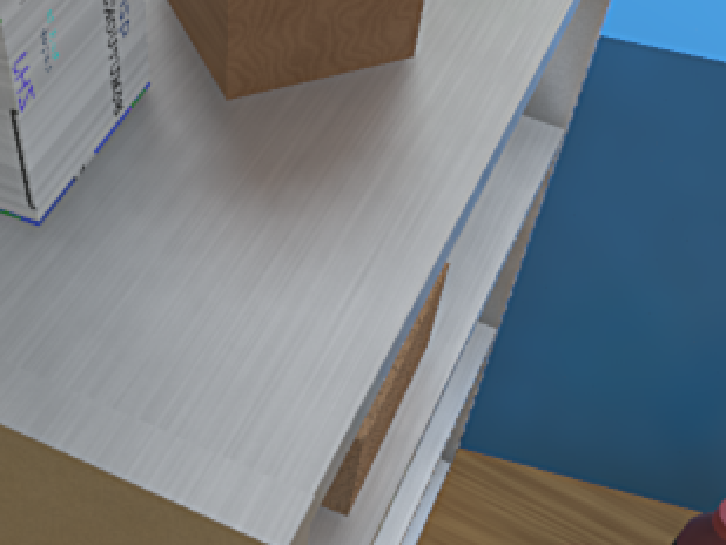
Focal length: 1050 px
How much distance separates the camera from the point at (421, 69)?
Around 333 mm.
Guess how far the point at (482, 431) is from the lens.
About 864 mm from the camera.
which of the point at (156, 109) and the point at (691, 492) does the camera see from farther away
The point at (691, 492) is farther.
